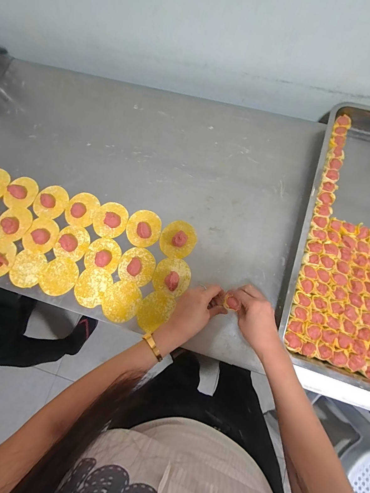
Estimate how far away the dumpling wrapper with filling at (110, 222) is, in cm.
54.0
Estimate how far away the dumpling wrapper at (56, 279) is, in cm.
52.1
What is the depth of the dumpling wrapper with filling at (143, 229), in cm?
53.2
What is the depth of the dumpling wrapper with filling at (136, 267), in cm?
50.8
